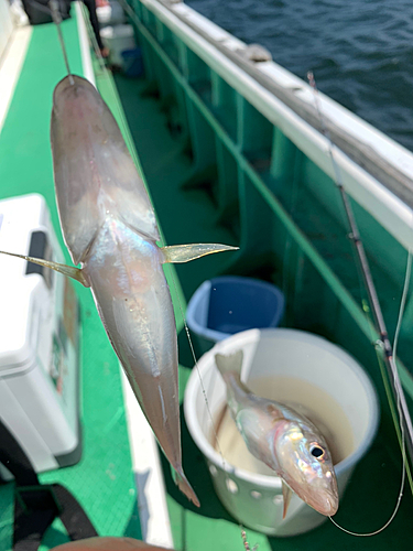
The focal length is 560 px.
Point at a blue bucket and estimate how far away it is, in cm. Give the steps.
Position in the image: (232, 308)
Opposite edges: (186, 319), (283, 296)
Span in pixels = √((283 - 186)² + (319 - 296)²) = 100 px
Real span ≈ 18.7 cm
Depth = focal length · real span / span in pixels = 560 · 18.7 / 100 = 104.7 cm
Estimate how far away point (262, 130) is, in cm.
105.8
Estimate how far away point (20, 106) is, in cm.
133.2
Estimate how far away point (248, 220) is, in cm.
113.4
